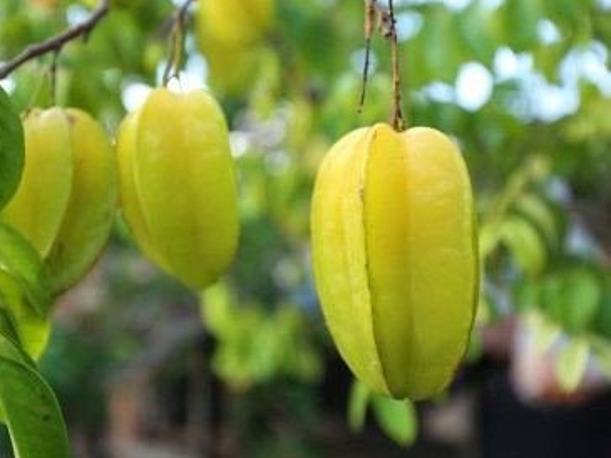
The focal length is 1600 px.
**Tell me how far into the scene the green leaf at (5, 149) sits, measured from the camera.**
25.1 inches

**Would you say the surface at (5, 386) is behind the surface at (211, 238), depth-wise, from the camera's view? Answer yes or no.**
no

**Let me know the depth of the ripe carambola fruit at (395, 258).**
24.7 inches

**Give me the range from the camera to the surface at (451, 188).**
24.9 inches

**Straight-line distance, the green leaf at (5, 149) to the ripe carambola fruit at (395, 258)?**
6.3 inches

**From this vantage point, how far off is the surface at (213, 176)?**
27.8 inches

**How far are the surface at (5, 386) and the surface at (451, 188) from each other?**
7.5 inches

